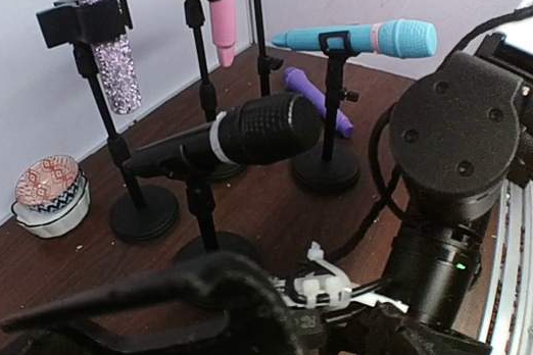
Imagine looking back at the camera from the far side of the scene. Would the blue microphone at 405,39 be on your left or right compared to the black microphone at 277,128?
Left
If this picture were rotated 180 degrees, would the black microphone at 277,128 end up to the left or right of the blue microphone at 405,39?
Right
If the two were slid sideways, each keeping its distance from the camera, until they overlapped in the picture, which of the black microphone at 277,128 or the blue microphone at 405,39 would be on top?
The black microphone
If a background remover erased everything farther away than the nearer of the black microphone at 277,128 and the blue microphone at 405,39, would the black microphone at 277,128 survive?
Yes
